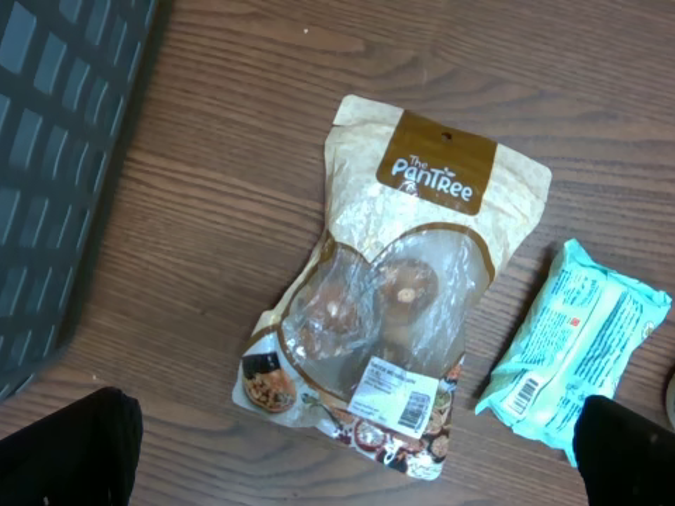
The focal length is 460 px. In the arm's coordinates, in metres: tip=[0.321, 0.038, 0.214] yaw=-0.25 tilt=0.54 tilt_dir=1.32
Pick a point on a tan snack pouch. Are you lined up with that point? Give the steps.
Tan snack pouch: pixel (349, 367)
Spot straight below the gripper: (351, 333)
Offset right in the picture: about -0.001 m
Offset up in the picture: about -0.021 m
Picture right, in the arm's axes = (cos(yaw), sin(yaw)) = (cos(-0.25), sin(-0.25)) = (0.969, -0.247)
Picture up, in the arm's axes = (-sin(yaw), cos(yaw)) = (0.247, 0.969)
Move = offset right * picture right + offset up * picture up = -0.001 * (0.969, -0.247) + (-0.021) * (0.247, 0.969) = (-0.006, -0.020) m
Goal = tip + move = (0.321, 0.038) + (-0.006, -0.020) = (0.315, 0.018) m
Length of the move = sqrt((-0.006)^2 + (-0.020)^2) = 0.021 m
Lined up (within 0.02 m)? 0.021 >= 0.02, so no
